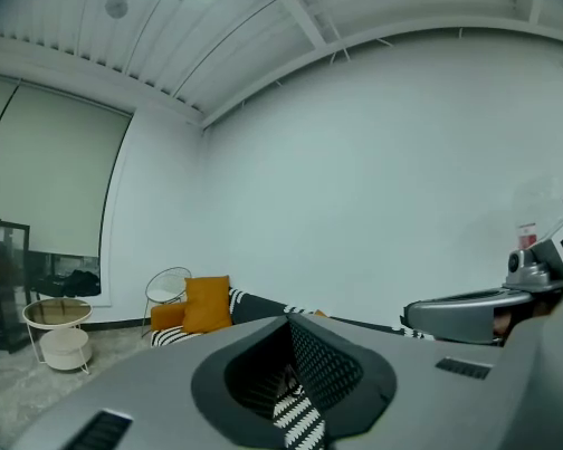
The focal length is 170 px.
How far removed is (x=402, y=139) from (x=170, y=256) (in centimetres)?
248.1

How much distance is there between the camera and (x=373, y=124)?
0.92m

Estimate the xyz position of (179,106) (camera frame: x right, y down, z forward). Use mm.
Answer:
(-1399, -1604, 1848)

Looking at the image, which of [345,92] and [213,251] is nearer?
[345,92]

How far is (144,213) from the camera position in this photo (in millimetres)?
1642

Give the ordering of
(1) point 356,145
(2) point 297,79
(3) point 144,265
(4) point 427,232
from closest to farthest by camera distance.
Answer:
1. (4) point 427,232
2. (1) point 356,145
3. (2) point 297,79
4. (3) point 144,265

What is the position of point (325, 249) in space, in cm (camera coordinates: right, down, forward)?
(27.1, 15.1, 100.6)

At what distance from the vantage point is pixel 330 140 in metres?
1.09

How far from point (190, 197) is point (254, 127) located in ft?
3.96

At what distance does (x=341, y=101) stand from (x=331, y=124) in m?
0.23

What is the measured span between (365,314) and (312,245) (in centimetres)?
52.4

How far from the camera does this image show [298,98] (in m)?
1.34

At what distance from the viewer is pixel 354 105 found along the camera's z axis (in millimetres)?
1008

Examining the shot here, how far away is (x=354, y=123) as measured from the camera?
3.274 ft

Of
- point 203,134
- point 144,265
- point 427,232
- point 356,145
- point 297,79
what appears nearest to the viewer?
point 427,232

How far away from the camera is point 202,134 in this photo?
87.34 inches

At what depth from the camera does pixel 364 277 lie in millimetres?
841

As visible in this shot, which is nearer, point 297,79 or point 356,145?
point 356,145

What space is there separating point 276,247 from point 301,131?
94.6 centimetres

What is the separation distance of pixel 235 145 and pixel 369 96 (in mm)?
1405

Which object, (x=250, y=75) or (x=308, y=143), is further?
(x=250, y=75)

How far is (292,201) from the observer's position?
3.978 feet

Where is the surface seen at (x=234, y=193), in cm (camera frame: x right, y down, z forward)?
(-47.0, -31.0, 163.4)
